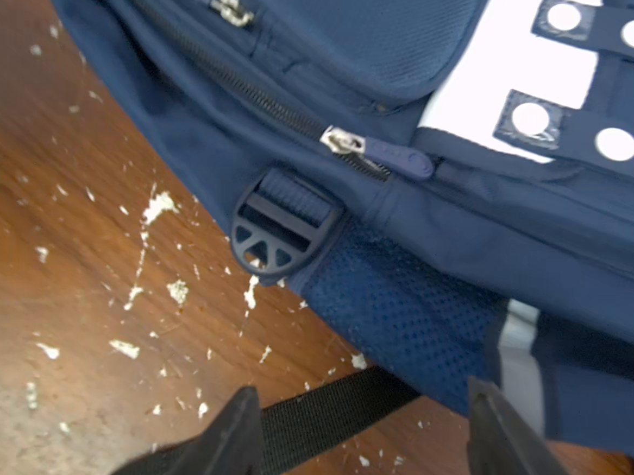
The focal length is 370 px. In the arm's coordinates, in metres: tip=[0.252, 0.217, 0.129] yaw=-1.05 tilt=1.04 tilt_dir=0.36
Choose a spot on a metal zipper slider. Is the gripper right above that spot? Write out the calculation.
Metal zipper slider: pixel (340, 141)
Going straight down, the gripper lands at: (284, 418)
Offset right in the picture ≈ 0.001 m
Offset up in the picture ≈ 0.087 m
Picture right, in the arm's axes = (cos(yaw), sin(yaw)) = (cos(-1.05), sin(-1.05)) = (0.498, -0.867)
Picture up, in the arm's axes = (-sin(yaw), cos(yaw)) = (0.867, 0.498)
Move = offset right × picture right + offset up × picture up = 0.001 × (0.498, -0.867) + 0.087 × (0.867, 0.498) = (0.076, 0.042) m
Goal = tip + move = (0.252, 0.217) + (0.076, 0.042) = (0.328, 0.259) m
Distance to move = √(0.076² + 0.042²) = 0.087 m
Lined up (within 0.02 m)? 0.087 ≥ 0.02, so no
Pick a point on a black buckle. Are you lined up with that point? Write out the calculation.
Black buckle: pixel (284, 224)
Going straight down, the gripper lands at: (284, 418)
Offset right in the picture ≈ -0.016 m
Offset up in the picture ≈ 0.062 m
Picture right, in the arm's axes = (cos(yaw), sin(yaw)) = (cos(-1.05), sin(-1.05)) = (0.498, -0.867)
Picture up, in the arm's axes = (-sin(yaw), cos(yaw)) = (0.867, 0.498)
Move = offset right × picture right + offset up × picture up = -0.016 × (0.498, -0.867) + 0.062 × (0.867, 0.498) = (0.046, 0.045) m
Goal = tip + move = (0.252, 0.217) + (0.046, 0.045) = (0.298, 0.262) m
Distance to move = √(0.046² + 0.045²) = 0.064 m
Lined up (within 0.02 m)? 0.064 ≥ 0.02, so no
